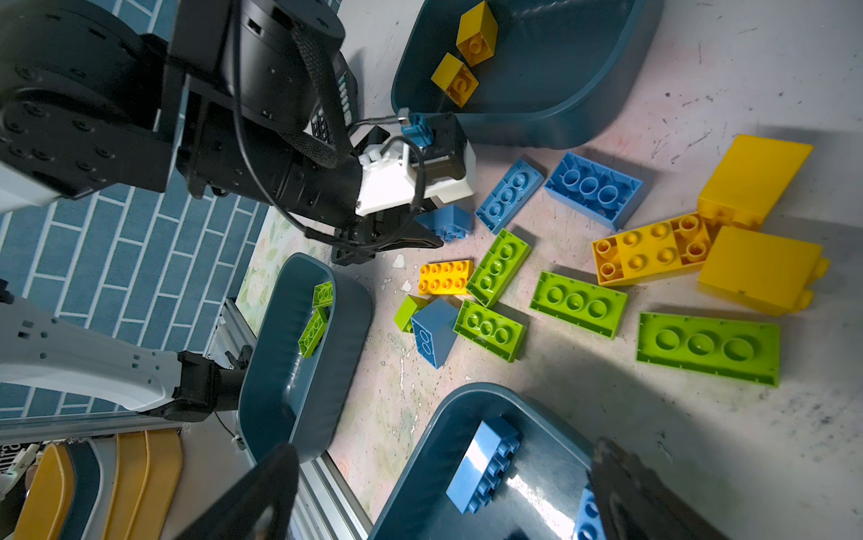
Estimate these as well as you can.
Prompt: To push the blue tub @ (295, 389) off the farther of the photo's left and right edges, which side of it do I poke, right or left?
Response: Left

Prompt: Want the green brick @ (723, 347) closer to the image centre? Push it from which side, left or right?
Response: Right

